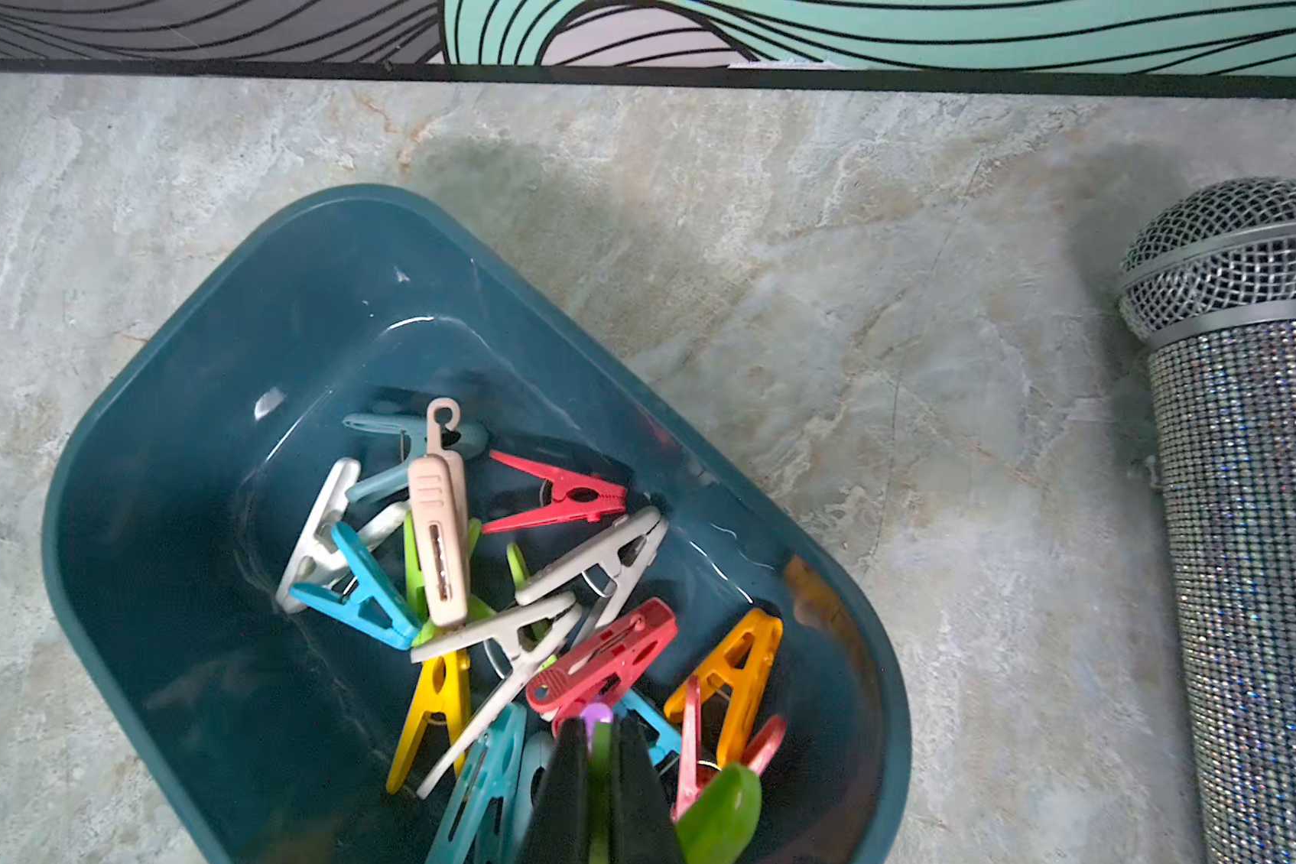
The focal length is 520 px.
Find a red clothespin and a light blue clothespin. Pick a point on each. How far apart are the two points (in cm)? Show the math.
Red clothespin: at (599, 670), depth ≈ 16.6 cm
Light blue clothespin: at (471, 826), depth ≈ 16.8 cm
Difference in the image plane ≈ 6.4 cm
Depth difference = 16.8 - 16.6 = 0.2 cm
Distance = sqrt(difference in the image plane^2 + depth difference^2) = sqrt(6.4^2 + 0.2^2) = 6.4 cm
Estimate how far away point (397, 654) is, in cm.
19.8
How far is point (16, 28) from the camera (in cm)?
28.6
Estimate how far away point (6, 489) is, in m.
0.230
